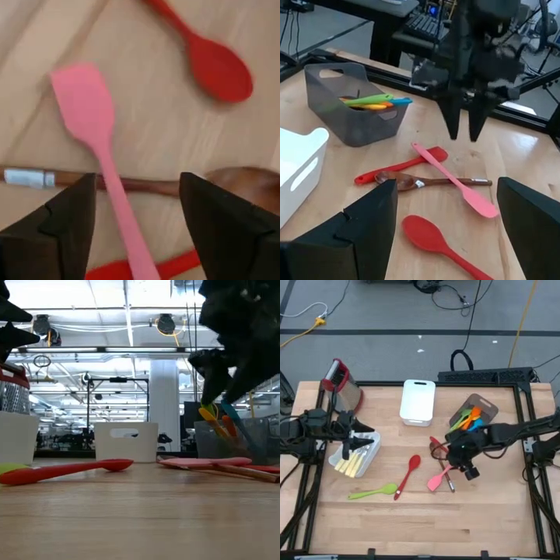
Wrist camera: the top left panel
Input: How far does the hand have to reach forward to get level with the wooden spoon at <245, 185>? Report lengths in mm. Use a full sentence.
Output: In the gripper's forward direction, the gap from the tips to the wooden spoon at <245, 185> measures 71 millimeters.
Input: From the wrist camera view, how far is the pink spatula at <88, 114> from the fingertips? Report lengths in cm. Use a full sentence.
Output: The gap from the gripper tips to the pink spatula at <88, 114> is around 9.9 centimeters.
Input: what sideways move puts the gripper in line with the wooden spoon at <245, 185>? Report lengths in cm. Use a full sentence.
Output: The lateral offset of the wooden spoon at <245, 185> from the gripper fingertips is 8.9 centimeters to the right.
